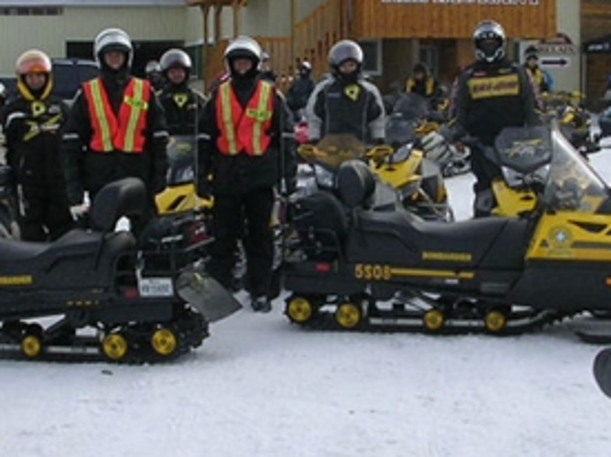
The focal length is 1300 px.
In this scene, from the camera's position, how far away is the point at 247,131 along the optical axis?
770 cm

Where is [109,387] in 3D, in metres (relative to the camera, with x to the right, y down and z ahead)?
(-0.91, 0.74, 6.10)

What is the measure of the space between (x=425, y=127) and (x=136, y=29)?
17.9 m

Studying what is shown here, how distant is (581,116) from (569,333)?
10.7 metres

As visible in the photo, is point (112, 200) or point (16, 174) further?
point (16, 174)

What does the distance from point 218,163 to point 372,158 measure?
8.42ft

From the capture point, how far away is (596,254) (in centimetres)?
682

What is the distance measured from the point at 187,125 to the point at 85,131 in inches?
73.2

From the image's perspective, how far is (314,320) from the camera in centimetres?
739

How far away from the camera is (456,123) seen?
856cm

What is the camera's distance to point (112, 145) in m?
7.35

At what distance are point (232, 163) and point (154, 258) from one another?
1383 millimetres

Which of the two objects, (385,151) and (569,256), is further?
(385,151)

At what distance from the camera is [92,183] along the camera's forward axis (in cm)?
742

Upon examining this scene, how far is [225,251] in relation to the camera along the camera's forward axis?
26.1 feet

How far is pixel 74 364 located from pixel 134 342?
0.32m

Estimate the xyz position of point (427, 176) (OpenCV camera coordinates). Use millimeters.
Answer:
(999, -427, 10625)

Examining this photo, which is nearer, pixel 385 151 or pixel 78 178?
pixel 78 178

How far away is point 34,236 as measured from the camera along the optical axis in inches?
313

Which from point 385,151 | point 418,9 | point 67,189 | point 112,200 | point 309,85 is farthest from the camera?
point 418,9

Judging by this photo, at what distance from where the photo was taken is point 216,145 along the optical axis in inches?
306

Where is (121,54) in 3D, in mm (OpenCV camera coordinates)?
(-1040, -983, 7313)

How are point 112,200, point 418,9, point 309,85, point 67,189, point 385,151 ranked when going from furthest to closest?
point 418,9 → point 309,85 → point 385,151 → point 67,189 → point 112,200
